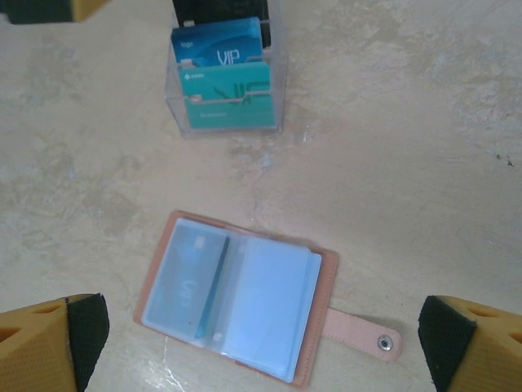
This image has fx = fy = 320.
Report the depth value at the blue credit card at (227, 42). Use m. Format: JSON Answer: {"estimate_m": 0.292}
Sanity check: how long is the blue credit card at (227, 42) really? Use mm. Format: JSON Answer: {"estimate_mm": 86}
